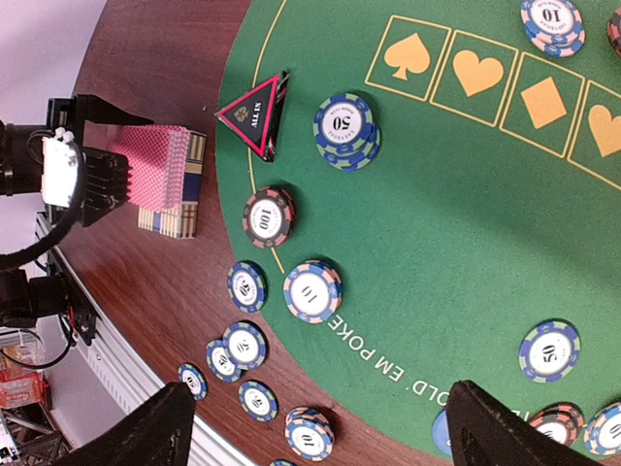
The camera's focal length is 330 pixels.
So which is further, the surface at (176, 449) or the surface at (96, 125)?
The surface at (96, 125)
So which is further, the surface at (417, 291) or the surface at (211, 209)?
The surface at (211, 209)
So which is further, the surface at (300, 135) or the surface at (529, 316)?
The surface at (300, 135)
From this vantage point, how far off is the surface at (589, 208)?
Approx. 14.2 cm
